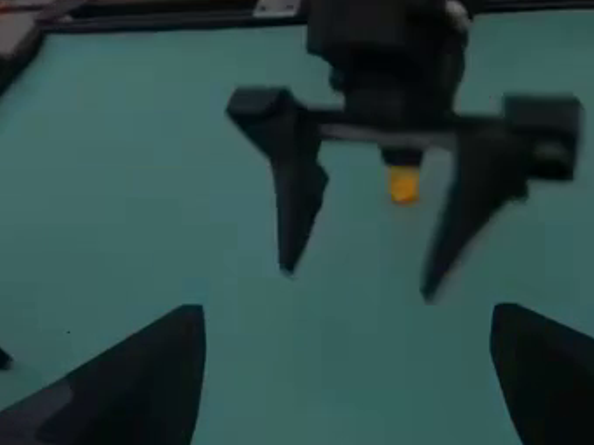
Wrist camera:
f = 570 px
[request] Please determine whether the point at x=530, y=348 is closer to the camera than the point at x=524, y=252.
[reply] yes
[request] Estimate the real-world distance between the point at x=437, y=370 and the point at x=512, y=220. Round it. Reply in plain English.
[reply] The direct distance between the point at x=437, y=370 and the point at x=512, y=220 works out to 0.13 meters.
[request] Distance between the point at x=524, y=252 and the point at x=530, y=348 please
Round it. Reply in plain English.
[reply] The 3D distance between the point at x=524, y=252 and the point at x=530, y=348 comes to 0.32 meters.
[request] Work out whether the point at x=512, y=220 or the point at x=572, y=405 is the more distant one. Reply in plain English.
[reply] Looking at the point at x=512, y=220 and the point at x=572, y=405, the one further back is the point at x=512, y=220.
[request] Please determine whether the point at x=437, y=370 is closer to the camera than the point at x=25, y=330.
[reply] yes
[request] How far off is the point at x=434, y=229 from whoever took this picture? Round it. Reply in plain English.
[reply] The camera sees the point at x=434, y=229 at a depth of 0.42 meters.
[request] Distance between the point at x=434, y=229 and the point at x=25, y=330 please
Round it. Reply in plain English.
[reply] In the real scene, the point at x=434, y=229 and the point at x=25, y=330 are separated by 0.31 meters, point to point.
